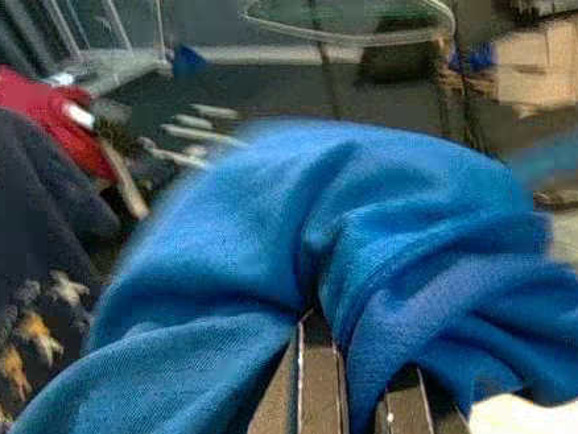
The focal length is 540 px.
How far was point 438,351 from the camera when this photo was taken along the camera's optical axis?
7.7cm

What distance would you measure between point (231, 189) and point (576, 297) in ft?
0.241

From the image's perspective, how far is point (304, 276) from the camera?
99 mm

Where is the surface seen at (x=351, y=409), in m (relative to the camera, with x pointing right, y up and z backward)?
(0.009, -0.027, -0.074)

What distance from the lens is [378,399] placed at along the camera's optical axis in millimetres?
73

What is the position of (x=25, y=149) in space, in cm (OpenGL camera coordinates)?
(-28.4, 7.2, -59.5)

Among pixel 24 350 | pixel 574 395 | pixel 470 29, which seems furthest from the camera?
pixel 470 29

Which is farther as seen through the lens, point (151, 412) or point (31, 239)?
point (31, 239)

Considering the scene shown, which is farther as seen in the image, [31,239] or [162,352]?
[31,239]

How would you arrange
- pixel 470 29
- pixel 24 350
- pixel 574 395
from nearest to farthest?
pixel 574 395, pixel 24 350, pixel 470 29

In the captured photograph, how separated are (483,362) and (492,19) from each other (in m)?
1.166

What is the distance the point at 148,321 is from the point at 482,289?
0.234ft

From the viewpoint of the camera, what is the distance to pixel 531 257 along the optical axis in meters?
0.088

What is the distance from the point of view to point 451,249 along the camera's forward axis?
8.6 centimetres

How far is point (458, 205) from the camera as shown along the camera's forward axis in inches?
3.59

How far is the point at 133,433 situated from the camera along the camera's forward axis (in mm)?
95

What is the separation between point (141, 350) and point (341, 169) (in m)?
0.052

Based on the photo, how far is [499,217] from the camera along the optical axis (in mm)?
88

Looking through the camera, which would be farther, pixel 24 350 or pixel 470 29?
pixel 470 29

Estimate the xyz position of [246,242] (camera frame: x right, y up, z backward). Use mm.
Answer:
(-9, -5, -110)

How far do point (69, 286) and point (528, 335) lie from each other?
600 millimetres

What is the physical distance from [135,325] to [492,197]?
79 millimetres

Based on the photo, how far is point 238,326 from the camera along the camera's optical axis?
0.332 ft
